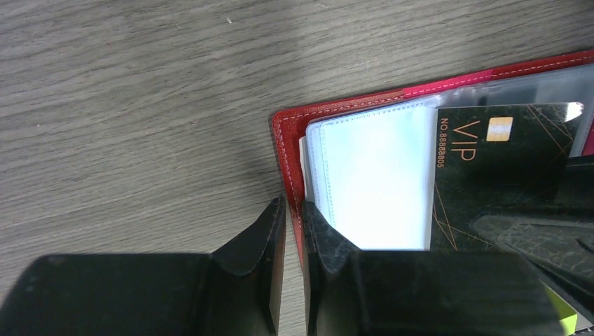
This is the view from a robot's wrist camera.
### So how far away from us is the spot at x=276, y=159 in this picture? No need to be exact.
roughly 14 centimetres

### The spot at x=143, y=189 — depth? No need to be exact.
roughly 14 centimetres

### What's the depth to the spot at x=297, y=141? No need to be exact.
roughly 14 centimetres

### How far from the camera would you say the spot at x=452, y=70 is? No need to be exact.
roughly 13 centimetres

